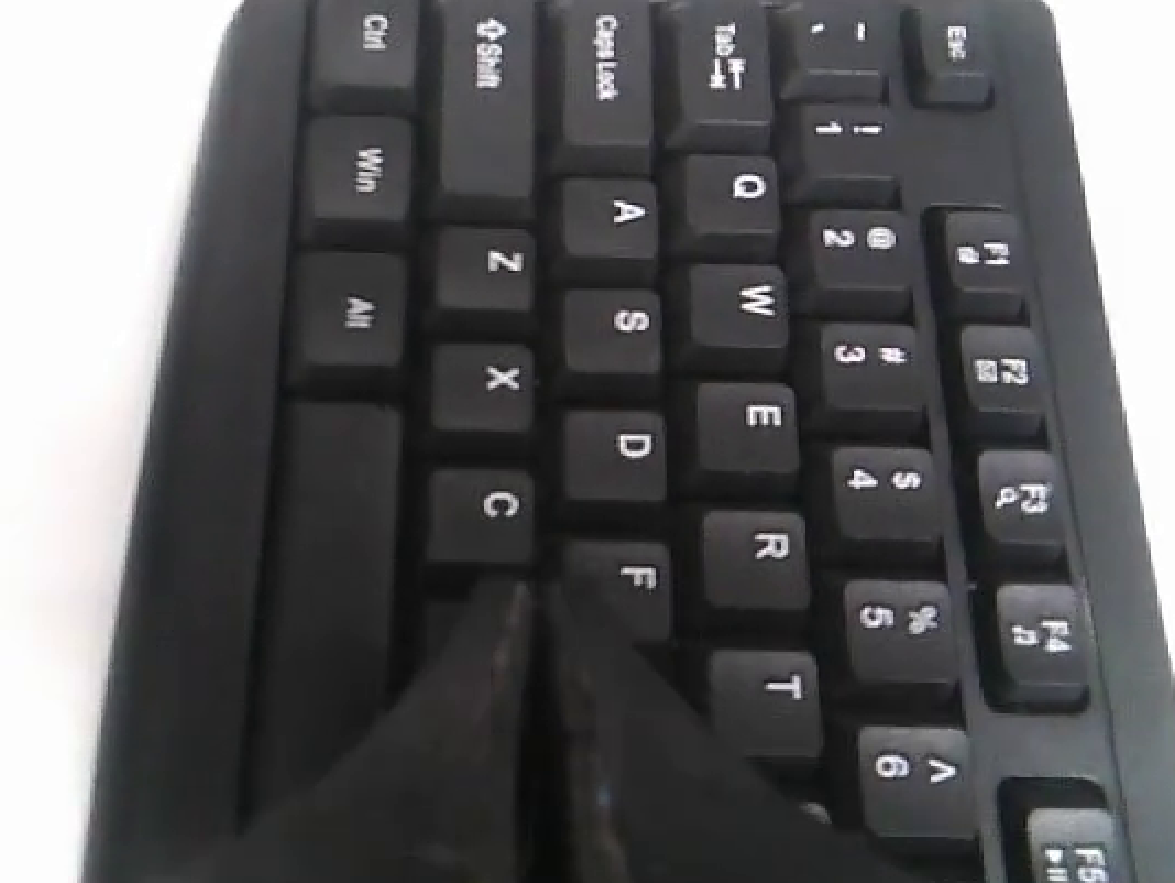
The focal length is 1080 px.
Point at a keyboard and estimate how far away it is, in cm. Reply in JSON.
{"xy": [674, 293], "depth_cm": 16.5}
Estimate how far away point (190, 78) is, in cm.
19.2
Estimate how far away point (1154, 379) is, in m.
0.18
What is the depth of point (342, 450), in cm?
15.4
